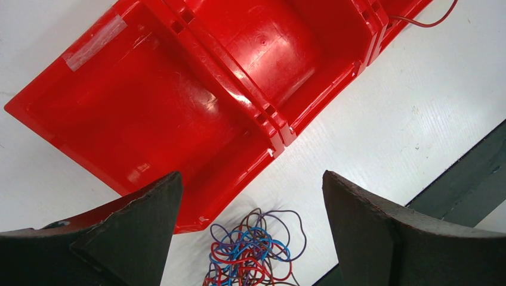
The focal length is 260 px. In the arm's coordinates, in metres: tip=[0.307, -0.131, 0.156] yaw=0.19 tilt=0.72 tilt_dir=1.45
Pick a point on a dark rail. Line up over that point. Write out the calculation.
Dark rail: at (472, 179)
Where the gripper would land: (223, 137)
Error right in the picture ≈ 0.389 m
Error up in the picture ≈ -0.082 m
Picture right, in the arm's axes = (cos(yaw), sin(yaw)) = (cos(0.19), sin(0.19)) = (0.982, 0.189)
Picture up, in the arm's axes = (-sin(yaw), cos(yaw)) = (-0.189, 0.982)
Move = error right · picture right + error up · picture up = 0.389 · (0.982, 0.189) + (-0.082) · (-0.189, 0.982) = (0.397, -0.007) m
Target = tip + move = (0.307, -0.131) + (0.397, -0.007) = (0.704, -0.138) m
Distance to move = √(0.397² + (-0.007)²) = 0.397 m
Lined up before moving (within 0.02 m)? 0.397 ≥ 0.02, so no
